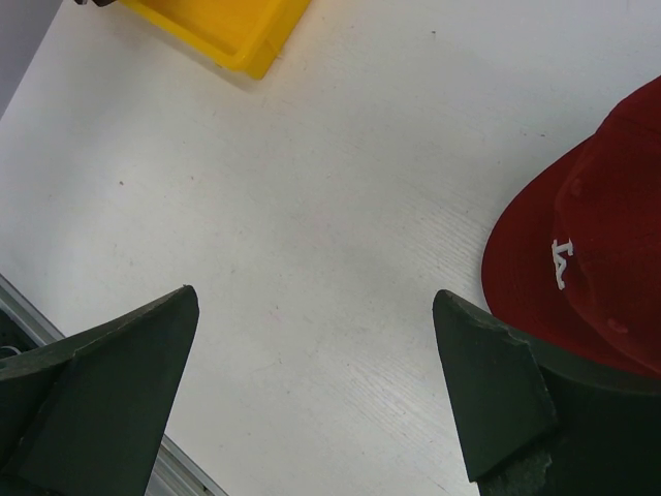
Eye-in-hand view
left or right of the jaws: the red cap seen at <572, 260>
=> Right
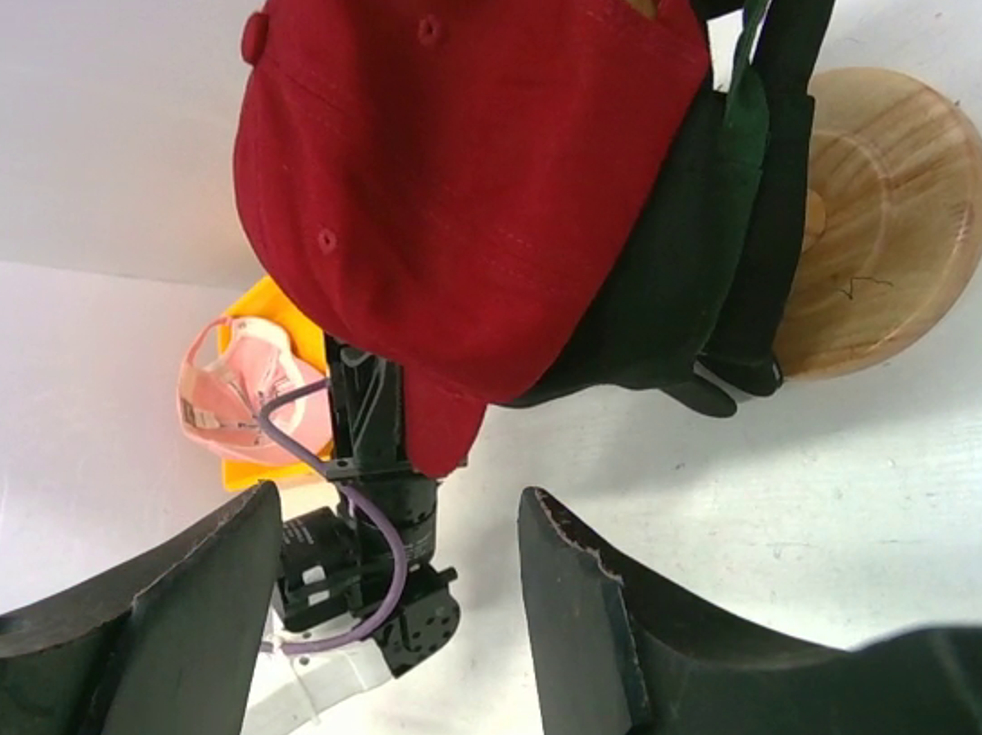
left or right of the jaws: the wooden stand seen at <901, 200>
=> Right
